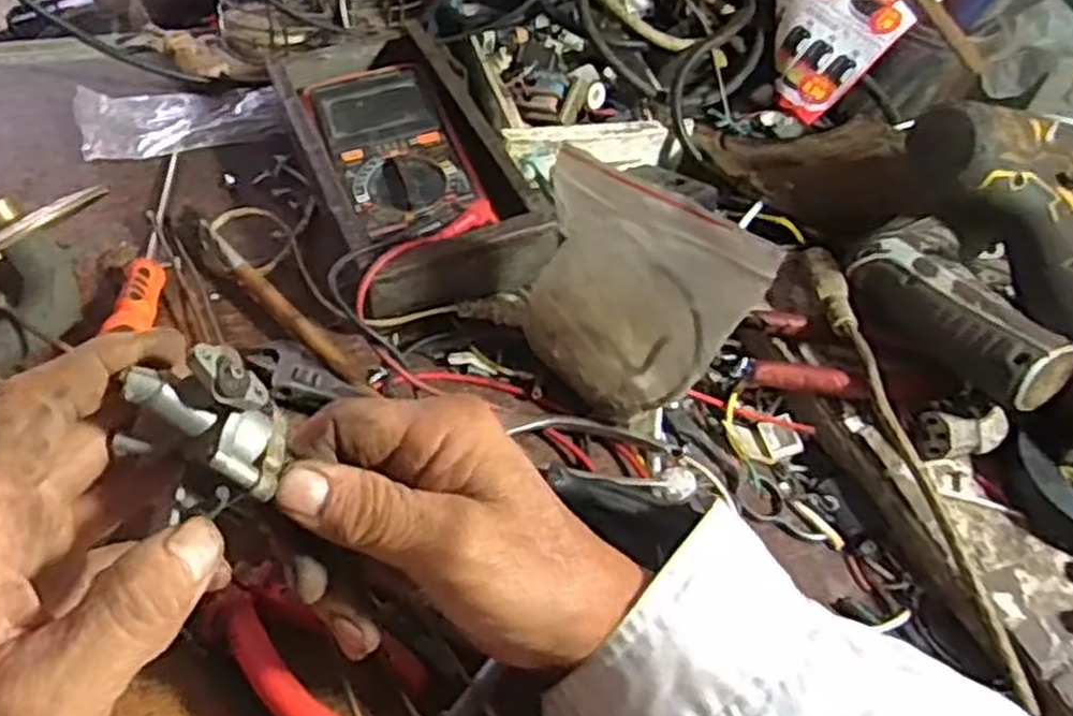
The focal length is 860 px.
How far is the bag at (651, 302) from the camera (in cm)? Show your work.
Opposite edges: (552, 170), (775, 282)
Actual span ≈ 11.7 cm
Span in pixels = sqrt((775 - 552)^2 + (282 - 170)^2) = 250 px
Distance = focal length * actual span / span in pixels = 860 * 11.7 / 250 = 40.2 cm
